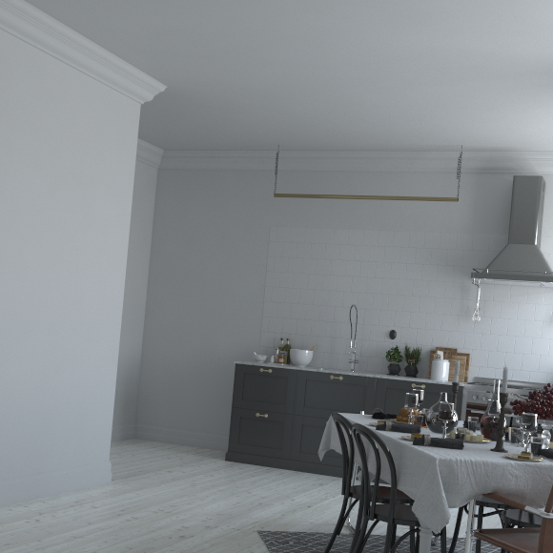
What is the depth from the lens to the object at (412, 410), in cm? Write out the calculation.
Opposite edges: (412, 392), (411, 424)
Real size across the line of sight: about 19.4 cm
Size in pixels = sqrt((412 - 411)^2 + (424 - 392)^2) = 32 px
Focal length: about 850 px
Depth = focal length * real size / size in pixels = 850 * 19.4 / 32 = 515.3 cm
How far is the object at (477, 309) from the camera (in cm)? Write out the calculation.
Opposite edges: (480, 284), (474, 322)
Real size across the line of sight: about 38.2 cm
Size in pixels = sqrt((480 - 474)^2 + (322 - 284)^2) = 38 px
Depth = focal length * real size / size in pixels = 850 * 38.2 / 38 = 854.5 cm
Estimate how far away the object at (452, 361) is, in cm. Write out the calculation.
Opposite edges: (430, 365), (469, 365)
Real size across the line of sight: about 39.7 cm
Size in pixels = 469 - 430 = 39 px
Depth = focal length * real size / size in pixels = 850 * 39.7 / 39 = 865.3 cm
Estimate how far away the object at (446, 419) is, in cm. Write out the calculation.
Opposite edges: (441, 400), (448, 436)
Real size across the line of sight: about 19.3 cm
Size in pixels = sqrt((448 - 441)^2 + (436 - 400)^2) = 37 px
Depth = focal length * real size / size in pixels = 850 * 19.3 / 37 = 443.4 cm
